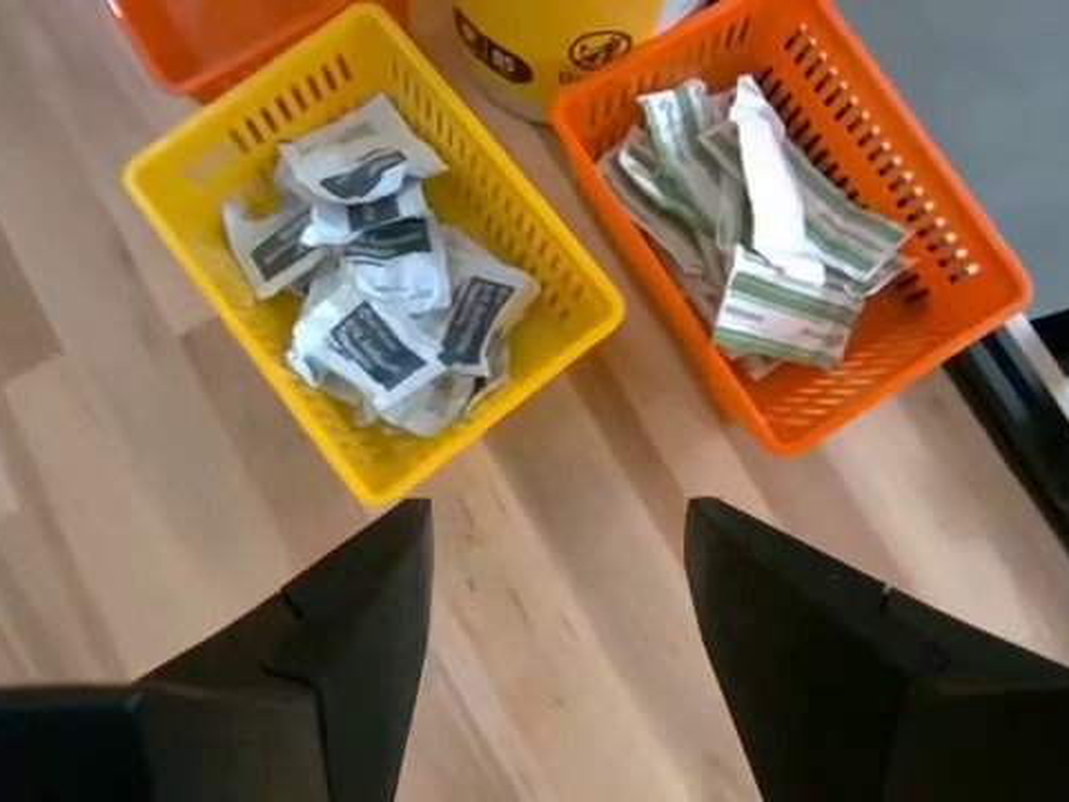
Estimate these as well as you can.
In the frame, the yellow basket near 208,165 relative to the orange basket near 782,41 is on the left.
In image terms, the vertical direction the yellow basket near 208,165 must move to reach the orange basket near 782,41 is up.
